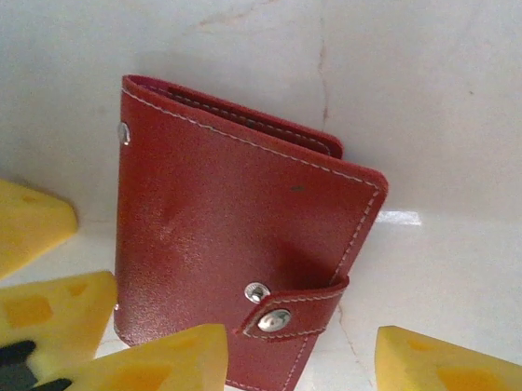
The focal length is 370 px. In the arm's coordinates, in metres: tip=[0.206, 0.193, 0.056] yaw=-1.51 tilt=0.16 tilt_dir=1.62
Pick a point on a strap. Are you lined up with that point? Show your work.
Strap: at (295, 309)
Spot straight below the gripper: (311, 296)
Error right in the picture ≈ -0.004 m
Error up in the picture ≈ -0.004 m
Picture right, in the arm's axes = (cos(yaw), sin(yaw)) = (cos(-1.51), sin(-1.51)) = (0.061, -0.998)
Picture up, in the arm's axes = (-sin(yaw), cos(yaw)) = (0.998, 0.061)
Move = error right × picture right + error up × picture up = -0.004 × (0.061, -0.998) + (-0.004) × (0.998, 0.061) = (-0.004, 0.004) m
Target = tip + move = (0.206, 0.193) + (-0.004, 0.004) = (0.202, 0.197) m
Distance to move = √((-0.004)² + 0.004²) = 0.006 m
Lined up (within 0.02 m)? 0.006 < 0.02, so yes
